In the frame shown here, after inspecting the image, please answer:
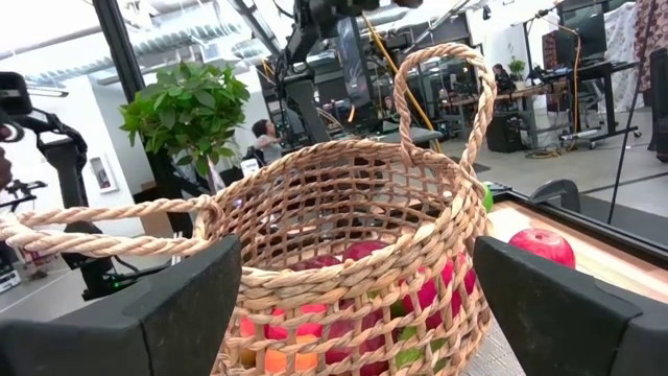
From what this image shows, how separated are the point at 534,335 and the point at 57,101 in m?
6.25

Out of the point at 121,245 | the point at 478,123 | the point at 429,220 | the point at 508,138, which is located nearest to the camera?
the point at 121,245

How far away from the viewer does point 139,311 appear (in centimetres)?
5.9

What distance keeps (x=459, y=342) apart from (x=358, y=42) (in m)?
0.99

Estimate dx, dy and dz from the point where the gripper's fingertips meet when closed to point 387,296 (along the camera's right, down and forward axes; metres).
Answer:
(0.023, 0.046, 0.096)

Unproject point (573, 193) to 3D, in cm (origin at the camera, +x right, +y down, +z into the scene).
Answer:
(46.7, 0.5, 64.7)

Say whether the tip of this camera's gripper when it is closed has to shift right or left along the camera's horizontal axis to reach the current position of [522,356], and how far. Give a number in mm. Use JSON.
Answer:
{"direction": "right", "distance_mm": 38}

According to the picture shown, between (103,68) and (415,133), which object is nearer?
(415,133)

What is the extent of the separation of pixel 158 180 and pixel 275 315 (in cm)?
61.5

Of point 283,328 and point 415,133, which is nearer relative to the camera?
point 283,328

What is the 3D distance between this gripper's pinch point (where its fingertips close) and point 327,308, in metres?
0.10

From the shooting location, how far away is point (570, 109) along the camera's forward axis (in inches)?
149.28

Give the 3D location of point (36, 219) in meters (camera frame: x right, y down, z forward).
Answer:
(-0.180, 0.017, 0.202)

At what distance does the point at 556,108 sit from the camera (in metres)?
3.91

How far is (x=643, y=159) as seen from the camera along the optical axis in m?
3.11

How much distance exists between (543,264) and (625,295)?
0.02 m

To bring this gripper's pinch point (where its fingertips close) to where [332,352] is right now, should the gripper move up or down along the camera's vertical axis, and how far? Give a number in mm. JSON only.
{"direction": "down", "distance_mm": 81}

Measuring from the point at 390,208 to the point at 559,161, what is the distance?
13.081 ft

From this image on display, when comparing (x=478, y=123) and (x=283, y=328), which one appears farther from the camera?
(x=478, y=123)

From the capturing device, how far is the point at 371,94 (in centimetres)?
106.8

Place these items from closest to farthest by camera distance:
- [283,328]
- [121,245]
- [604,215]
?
1. [121,245]
2. [283,328]
3. [604,215]

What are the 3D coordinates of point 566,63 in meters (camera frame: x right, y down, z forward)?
(2.566, -1.403, 3.659)

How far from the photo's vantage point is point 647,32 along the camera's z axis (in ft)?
11.70

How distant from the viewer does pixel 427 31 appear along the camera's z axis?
17.572 ft

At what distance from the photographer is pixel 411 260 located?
210 mm

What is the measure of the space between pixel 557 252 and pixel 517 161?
4.20 meters

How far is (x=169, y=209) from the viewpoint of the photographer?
0.908 ft
